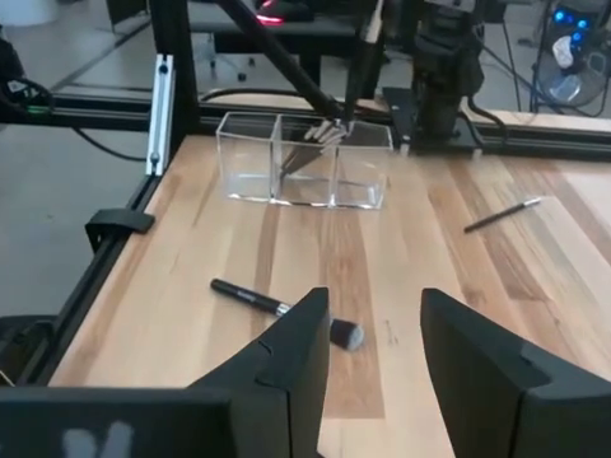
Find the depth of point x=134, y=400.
3.6 centimetres

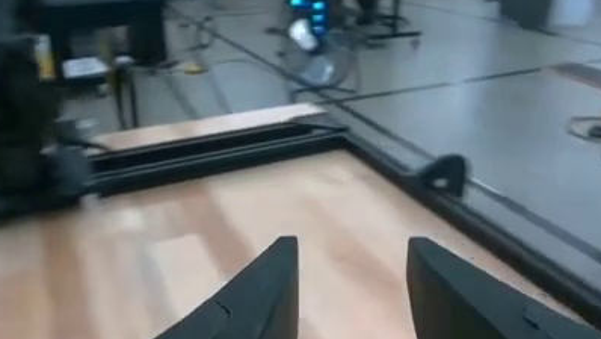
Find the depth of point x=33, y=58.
45.2 centimetres

